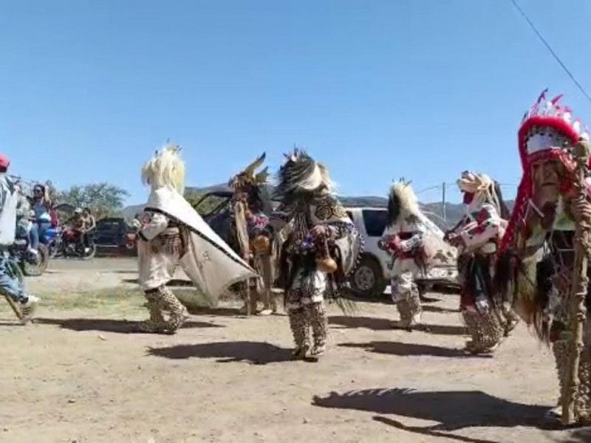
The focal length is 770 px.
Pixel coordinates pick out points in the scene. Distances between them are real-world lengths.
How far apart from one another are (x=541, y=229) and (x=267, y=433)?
223 cm

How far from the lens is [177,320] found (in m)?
8.70

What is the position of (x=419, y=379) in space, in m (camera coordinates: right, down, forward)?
(1.07, 1.36, 6.64)

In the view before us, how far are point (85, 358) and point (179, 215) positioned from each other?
2.06 m

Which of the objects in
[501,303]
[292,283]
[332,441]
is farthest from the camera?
[292,283]

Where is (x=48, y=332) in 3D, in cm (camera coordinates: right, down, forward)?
(-274, 123, 859)

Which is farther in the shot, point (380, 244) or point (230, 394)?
point (380, 244)

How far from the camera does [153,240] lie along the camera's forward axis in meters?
8.62

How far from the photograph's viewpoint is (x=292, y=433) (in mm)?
4902

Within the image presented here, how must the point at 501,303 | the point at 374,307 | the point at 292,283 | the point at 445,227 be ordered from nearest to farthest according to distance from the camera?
the point at 501,303 < the point at 292,283 < the point at 374,307 < the point at 445,227

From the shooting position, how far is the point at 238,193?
35.4 feet

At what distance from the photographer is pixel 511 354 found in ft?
26.2

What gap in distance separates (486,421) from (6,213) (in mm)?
5950

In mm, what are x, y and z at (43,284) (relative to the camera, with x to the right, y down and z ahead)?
(-4736, 1186, 14547)

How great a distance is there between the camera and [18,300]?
29.6ft

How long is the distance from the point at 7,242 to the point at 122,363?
2720mm

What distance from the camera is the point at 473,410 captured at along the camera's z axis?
550 centimetres

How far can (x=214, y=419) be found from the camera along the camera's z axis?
5.21m

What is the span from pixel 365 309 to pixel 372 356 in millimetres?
4430

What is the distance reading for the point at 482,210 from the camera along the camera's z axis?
7641 millimetres

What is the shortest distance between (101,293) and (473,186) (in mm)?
7541

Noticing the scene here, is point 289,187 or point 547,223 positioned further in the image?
point 289,187
